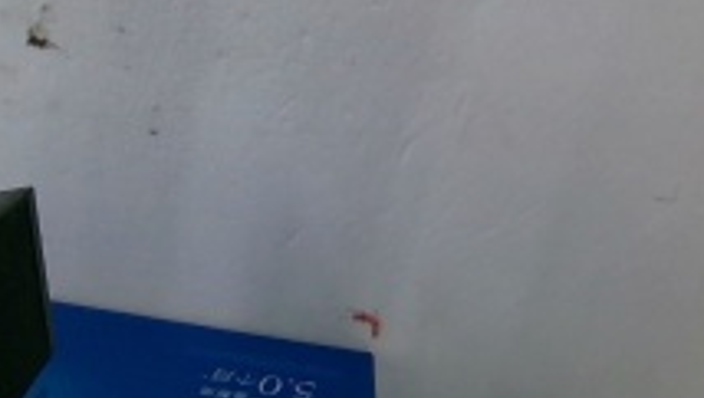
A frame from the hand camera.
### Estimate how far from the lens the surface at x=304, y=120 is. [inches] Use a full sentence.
The distance from the camera to the surface at x=304, y=120 is 8.5 in.

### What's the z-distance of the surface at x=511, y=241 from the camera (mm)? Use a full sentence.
The surface at x=511, y=241 lies at roughly 229 mm from the camera.

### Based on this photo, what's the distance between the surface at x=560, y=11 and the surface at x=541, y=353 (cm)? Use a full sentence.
Measured point to point, the surface at x=560, y=11 and the surface at x=541, y=353 are 11.1 cm apart.

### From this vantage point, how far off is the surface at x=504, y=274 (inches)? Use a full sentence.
Looking through the camera, the surface at x=504, y=274 is about 9.1 in away.

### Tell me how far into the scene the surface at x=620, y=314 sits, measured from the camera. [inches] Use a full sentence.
The surface at x=620, y=314 sits 9.4 in from the camera.

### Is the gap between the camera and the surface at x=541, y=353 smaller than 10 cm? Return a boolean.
False

